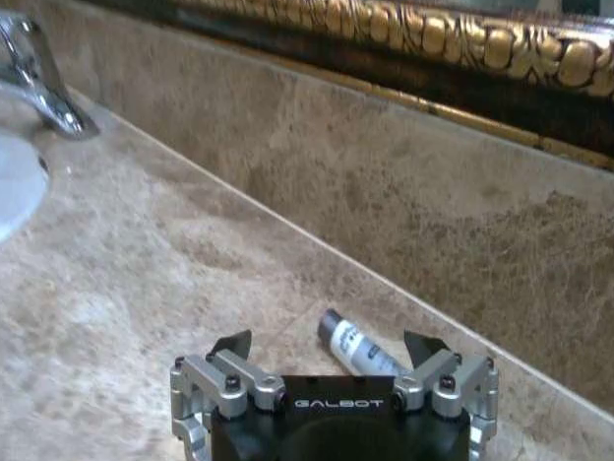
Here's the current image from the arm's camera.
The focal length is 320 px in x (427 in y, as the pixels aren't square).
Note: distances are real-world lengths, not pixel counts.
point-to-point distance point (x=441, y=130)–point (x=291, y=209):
6.8 inches
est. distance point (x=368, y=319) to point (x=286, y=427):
6.9 inches
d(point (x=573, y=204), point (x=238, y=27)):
11.9 inches
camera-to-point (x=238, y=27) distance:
12.7 inches
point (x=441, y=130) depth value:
9.3 inches
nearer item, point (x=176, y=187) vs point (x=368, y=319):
point (x=368, y=319)
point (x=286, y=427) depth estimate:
4.4 inches
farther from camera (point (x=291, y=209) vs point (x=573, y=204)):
point (x=291, y=209)
